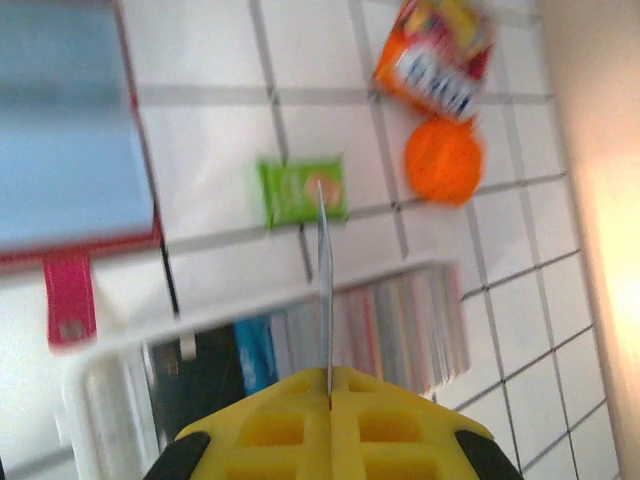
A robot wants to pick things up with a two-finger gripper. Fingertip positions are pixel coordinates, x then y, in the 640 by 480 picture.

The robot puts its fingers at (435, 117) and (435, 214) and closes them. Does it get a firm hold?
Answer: Yes

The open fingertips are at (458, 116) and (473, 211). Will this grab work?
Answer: No

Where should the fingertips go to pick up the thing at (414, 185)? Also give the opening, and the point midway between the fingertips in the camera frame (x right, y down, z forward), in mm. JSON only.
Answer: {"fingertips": [[427, 115], [445, 216]], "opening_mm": 88, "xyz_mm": [100, -67, 339]}

